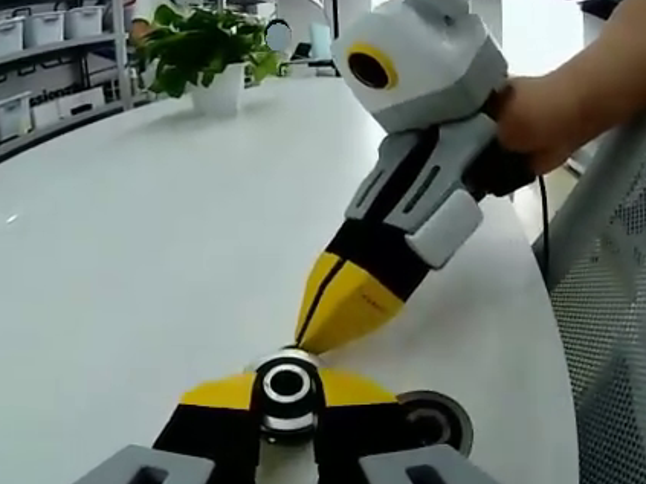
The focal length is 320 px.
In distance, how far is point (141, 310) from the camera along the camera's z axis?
17.8 centimetres

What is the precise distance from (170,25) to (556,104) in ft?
2.657

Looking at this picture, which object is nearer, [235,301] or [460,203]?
[460,203]

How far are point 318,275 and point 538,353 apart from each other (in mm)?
140

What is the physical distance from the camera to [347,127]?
0.579 m

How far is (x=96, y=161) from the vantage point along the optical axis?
0.457 m

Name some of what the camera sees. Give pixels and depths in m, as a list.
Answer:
- white counter [93,283]: 0.195 m
- small metal wheel [287,382]: 0.131 m
- potted plant [200,45]: 0.597 m

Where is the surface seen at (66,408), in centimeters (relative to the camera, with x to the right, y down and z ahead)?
(-12.9, 8.9, 11.0)

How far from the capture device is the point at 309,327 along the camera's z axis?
143 mm

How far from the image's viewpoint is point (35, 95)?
154.7 cm

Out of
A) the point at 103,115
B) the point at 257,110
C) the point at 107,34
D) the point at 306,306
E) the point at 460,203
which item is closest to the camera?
the point at 460,203

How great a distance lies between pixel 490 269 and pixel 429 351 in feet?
0.321

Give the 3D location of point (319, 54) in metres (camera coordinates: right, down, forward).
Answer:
(-0.002, -1.215, 1.848)

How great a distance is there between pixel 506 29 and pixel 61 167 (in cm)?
614.5

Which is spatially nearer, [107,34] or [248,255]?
[248,255]

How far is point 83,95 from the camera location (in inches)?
68.11

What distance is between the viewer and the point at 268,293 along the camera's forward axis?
0.652 feet

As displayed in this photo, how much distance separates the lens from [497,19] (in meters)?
3.945
